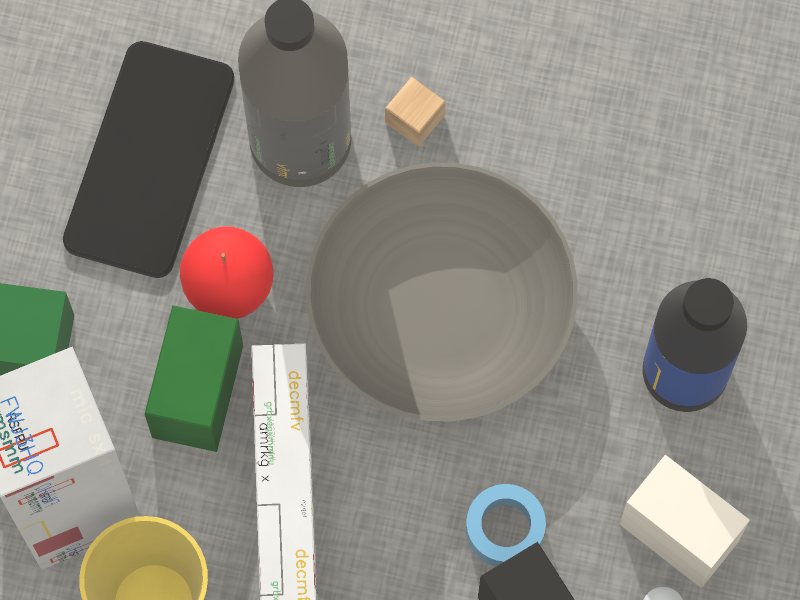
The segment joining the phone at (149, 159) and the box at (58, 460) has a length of 32 cm.
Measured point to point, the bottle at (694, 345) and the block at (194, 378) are 32 cm apart.
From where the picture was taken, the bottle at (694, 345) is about 178 cm away.
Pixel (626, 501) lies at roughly 188 cm from the camera.
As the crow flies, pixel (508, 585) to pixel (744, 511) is 18 cm.
